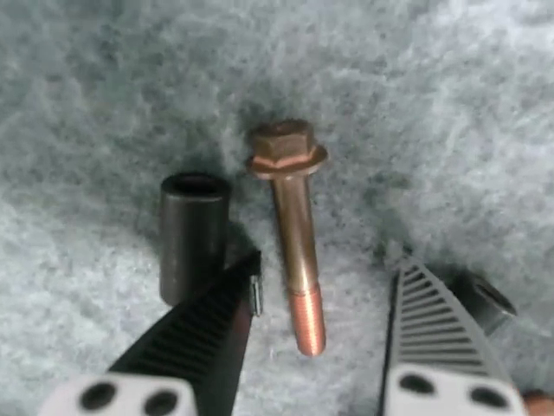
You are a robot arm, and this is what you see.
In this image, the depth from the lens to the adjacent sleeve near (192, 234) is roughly 0.099 m.
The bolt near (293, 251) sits 0.110 m from the camera.
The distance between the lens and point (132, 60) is 0.095 m.
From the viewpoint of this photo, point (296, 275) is 0.114 m away.
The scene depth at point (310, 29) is 0.091 m.
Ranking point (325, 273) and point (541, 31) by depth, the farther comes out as point (325, 273).
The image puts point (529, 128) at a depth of 0.100 m.
